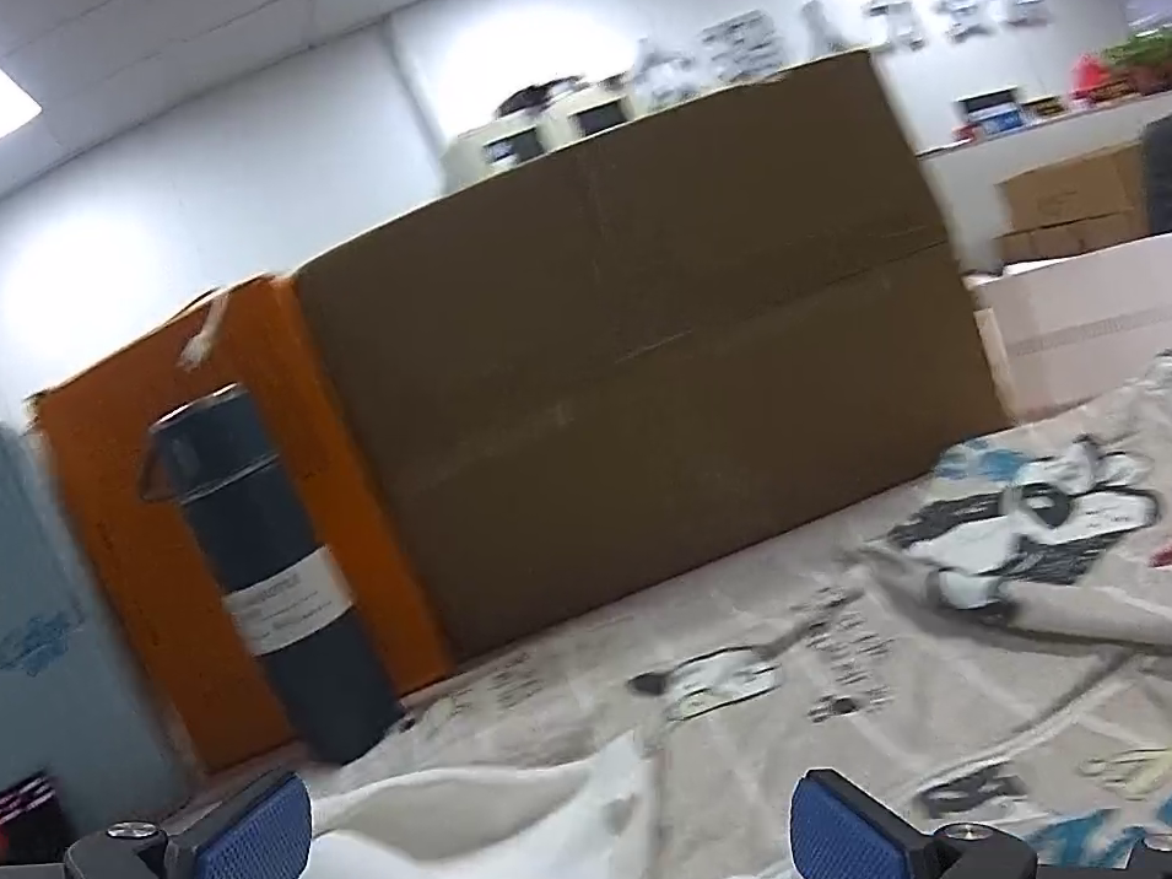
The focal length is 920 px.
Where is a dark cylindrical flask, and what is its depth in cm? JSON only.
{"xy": [270, 560], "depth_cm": 48.7}
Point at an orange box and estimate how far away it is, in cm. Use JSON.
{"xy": [120, 549], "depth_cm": 56.2}
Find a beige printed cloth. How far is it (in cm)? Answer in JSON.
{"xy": [1129, 707], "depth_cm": 23.9}
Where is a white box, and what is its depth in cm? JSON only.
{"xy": [1166, 302], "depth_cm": 51.5}
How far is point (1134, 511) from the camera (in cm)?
35.4
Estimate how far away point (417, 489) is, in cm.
57.4
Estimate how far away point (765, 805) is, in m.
0.286
